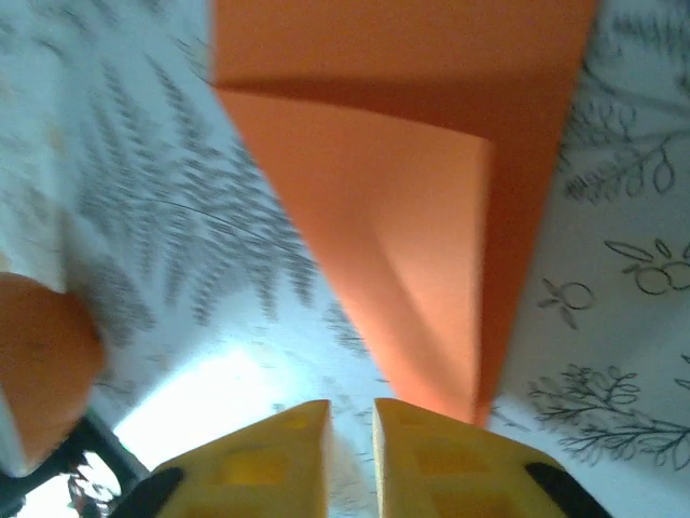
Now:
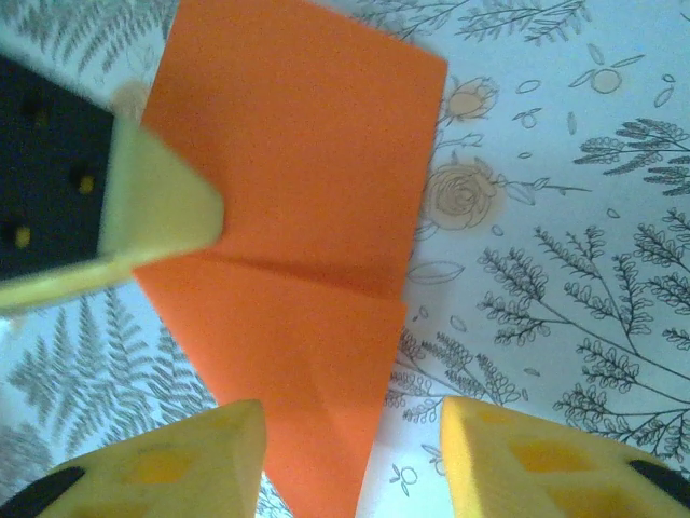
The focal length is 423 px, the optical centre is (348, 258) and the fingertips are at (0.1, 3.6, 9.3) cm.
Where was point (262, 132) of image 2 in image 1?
out of view
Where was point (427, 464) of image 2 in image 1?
[616, 275]
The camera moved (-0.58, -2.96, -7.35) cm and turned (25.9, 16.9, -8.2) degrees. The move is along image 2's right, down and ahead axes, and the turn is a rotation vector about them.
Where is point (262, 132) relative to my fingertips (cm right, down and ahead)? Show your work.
Match in image 1: out of view, so can't triangulate
Estimated depth ≈ 14.2 cm
Right of the camera = (x - centre x) · depth / focal length = (262 - 348) · 14.2 / 423 = -2.9 cm
Down from the camera = (y - centre y) · depth / focal length = (132 - 258) · 14.2 / 423 = -4.2 cm
From the fingertips = (right, down, depth) - fingertips = (-2.9, -4.2, 14.2) - (0.1, 3.6, 9.3) = (-3.0, -7.8, 4.9) cm
Between the fingers? no
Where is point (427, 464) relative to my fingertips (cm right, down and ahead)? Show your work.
Match in image 1: (616, 275)
Lens distortion: small
With the camera's turn undone = (616, 275) rotated by (-25.9, -16.9, 8.2) degrees = (469, 500)
Disparity in x = 469 - 427 = 42 px
Pixels from centre = 469 - 348 = 121 px
Depth = (focal length · move right - pixels from centre · move ahead) / disparity = (423 · (-0.58) - 121 · (-7.35)) / 42 = (-245.34 - (-889.35)) / 42 = 644.01 / 42 = 15.3 cm
Right of the camera = (x - centre x) · depth / focal length = (427 - 348) · 15.3 / 423 = 2.9 cm
Down from the camera = (y - centre y) · depth / focal length = (464 - 258) · 15.3 / 423 = 7.5 cm
From the fingertips = (right, down, depth) - fingertips = (2.9, 7.5, 15.3) - (0.1, 3.6, 9.3) = (2.8, 3.9, 6.0) cm
Between the fingers? no
